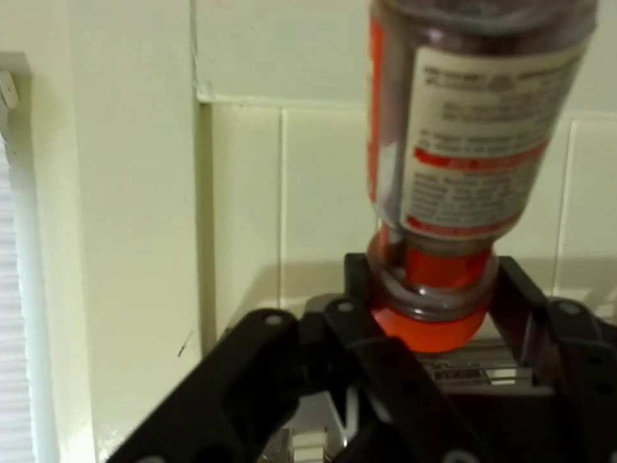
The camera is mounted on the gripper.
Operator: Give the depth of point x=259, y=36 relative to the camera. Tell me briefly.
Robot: Point x=259, y=36 is at a depth of 34.5 centimeters.
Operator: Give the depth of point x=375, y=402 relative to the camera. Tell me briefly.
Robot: Point x=375, y=402 is at a depth of 8.5 centimeters.
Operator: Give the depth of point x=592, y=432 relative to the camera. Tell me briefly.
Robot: Point x=592, y=432 is at a depth of 7.1 centimeters.
